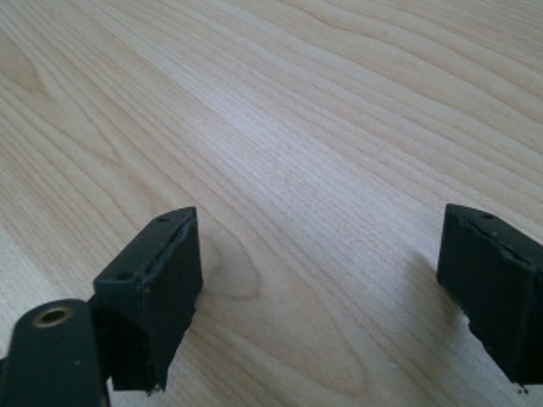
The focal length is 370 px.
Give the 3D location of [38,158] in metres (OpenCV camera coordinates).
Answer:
(-0.081, -0.016, 0.132)

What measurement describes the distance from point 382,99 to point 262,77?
4.9 cm

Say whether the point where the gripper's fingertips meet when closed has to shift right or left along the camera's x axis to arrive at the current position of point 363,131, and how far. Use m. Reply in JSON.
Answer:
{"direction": "right", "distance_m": 0.019}

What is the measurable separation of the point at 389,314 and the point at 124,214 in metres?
0.09

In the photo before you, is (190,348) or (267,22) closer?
(190,348)

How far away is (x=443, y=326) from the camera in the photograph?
9.7 cm

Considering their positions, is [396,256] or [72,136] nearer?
[396,256]

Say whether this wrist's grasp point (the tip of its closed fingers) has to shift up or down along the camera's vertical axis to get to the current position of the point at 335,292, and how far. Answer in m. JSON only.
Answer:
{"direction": "down", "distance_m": 0.019}

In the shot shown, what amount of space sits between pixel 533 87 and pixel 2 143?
0.664ft

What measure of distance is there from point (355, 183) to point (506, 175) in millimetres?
52

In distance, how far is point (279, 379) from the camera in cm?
9.3

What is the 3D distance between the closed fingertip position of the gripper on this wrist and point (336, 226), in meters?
0.007

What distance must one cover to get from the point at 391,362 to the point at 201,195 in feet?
0.24

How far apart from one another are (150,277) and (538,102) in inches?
6.02

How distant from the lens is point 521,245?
0.07 m

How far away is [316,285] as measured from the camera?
105 mm

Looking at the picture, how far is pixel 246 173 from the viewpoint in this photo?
0.12 meters

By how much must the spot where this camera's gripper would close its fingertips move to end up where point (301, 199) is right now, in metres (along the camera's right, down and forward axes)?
(-0.005, -0.008, 0.008)

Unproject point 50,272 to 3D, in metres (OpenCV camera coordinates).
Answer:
(-0.065, 0.020, 0.111)

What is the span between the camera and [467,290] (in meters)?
0.08

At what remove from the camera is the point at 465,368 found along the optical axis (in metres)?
0.09

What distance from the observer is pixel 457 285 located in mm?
84

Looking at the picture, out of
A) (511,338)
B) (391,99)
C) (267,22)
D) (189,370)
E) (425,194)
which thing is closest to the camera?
(511,338)

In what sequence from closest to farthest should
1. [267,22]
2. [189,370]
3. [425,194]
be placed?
[189,370]
[425,194]
[267,22]

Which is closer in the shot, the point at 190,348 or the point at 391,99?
the point at 190,348

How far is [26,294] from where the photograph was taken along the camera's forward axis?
0.11m

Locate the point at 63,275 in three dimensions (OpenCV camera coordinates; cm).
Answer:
(-6.0, 2.1, 11.0)
